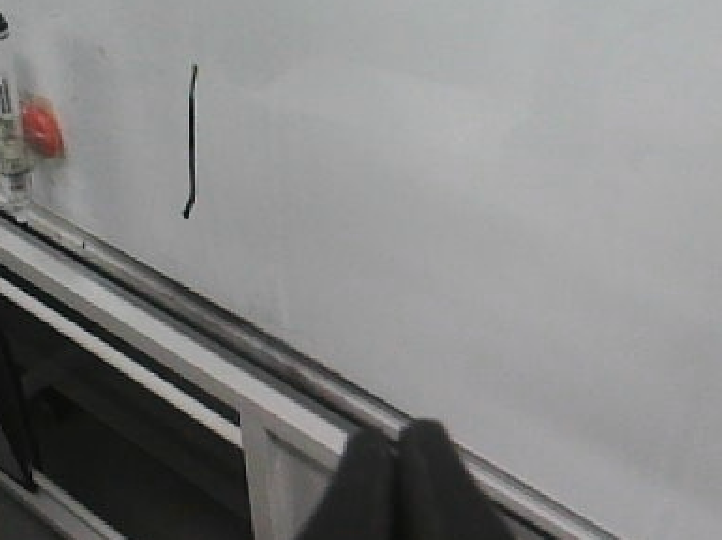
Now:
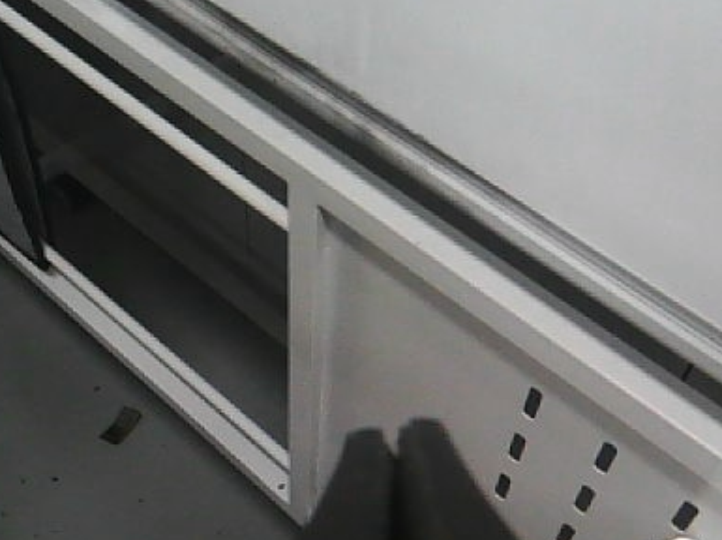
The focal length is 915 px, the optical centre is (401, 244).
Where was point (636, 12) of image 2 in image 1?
[468, 287]
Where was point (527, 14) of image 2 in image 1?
[396, 287]
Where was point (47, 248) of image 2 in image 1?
[34, 472]
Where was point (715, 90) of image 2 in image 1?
[531, 340]
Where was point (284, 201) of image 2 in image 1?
[238, 424]
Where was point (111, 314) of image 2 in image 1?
[96, 528]
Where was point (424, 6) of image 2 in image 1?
[324, 280]
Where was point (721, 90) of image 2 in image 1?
[534, 340]
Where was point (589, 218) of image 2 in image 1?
[470, 431]
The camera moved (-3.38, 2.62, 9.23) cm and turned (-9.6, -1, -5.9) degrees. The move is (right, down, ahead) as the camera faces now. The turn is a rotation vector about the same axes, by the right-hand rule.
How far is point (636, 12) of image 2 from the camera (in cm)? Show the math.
Match in image 1: (468, 287)
Lens distortion: small
Without the rotation = (468, 287) rotated by (9.6, 1, 5.9) degrees = (488, 141)
Shift in x = 488 - 636 = -148 px
Pixels from centre = 488 - 401 = 87 px
Depth = (focal length * move right - pixels from centre * move ahead) / shift = (915 * (-3.38) - 87 * 9.23) / (-148) = (-3092.7 - 803.01) / (-148) = -3895.71 / (-148) = 26.3 cm
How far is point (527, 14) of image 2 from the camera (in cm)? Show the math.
Match in image 1: (396, 287)
Lens distortion: small
Without the rotation = (396, 287) rotated by (9.6, 1, 5.9) degrees = (416, 133)
Shift in y = 133 - 14 = 119 px
Pixels from centre = 133 - 244 = -111 px
Depth = (focal length * move down - pixels from centre * move ahead) / shift = (915 * 2.62 - (-111) * 9.23) / 119 = (2397.3 - (-1024.53)) / 119 = 3421.83 / 119 = 28.8 cm
